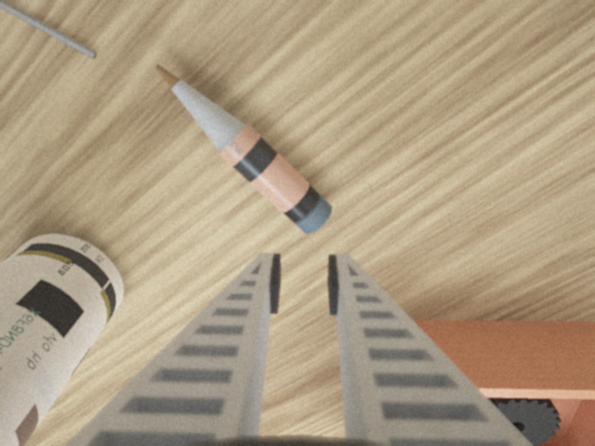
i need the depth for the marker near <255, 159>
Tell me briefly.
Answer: The marker near <255, 159> sits about 14.9 centimeters away.
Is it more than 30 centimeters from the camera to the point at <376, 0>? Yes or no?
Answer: no
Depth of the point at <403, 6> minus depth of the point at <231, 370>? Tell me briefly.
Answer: About 6.1 centimeters.
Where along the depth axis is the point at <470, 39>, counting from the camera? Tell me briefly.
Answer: The camera is 14.2 centimeters from the point at <470, 39>.
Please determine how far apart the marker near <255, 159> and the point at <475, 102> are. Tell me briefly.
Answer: It's about 8.8 centimeters.
